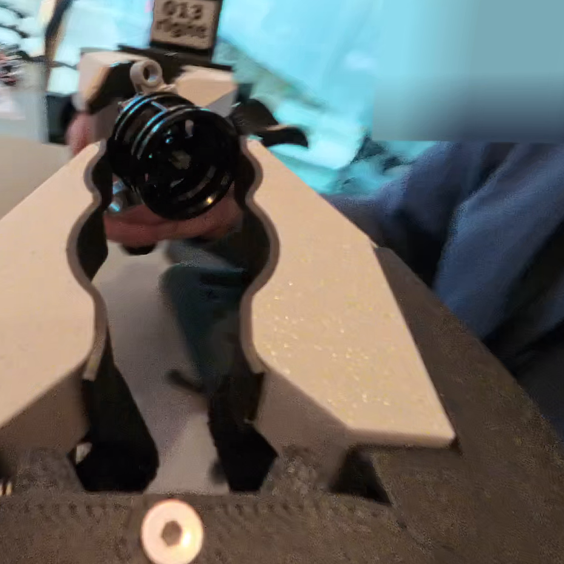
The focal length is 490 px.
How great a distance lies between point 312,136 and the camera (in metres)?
3.639

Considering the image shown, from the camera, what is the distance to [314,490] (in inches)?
2.49

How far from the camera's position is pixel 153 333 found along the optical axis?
0.345 metres

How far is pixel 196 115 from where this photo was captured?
116 mm

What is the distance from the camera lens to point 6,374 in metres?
0.066

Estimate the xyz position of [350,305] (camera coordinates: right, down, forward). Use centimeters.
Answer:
(1.0, 0.3, 8.7)

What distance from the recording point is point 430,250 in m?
0.427

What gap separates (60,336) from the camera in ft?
0.236

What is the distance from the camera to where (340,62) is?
3.220 metres

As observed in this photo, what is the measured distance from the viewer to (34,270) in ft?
0.264
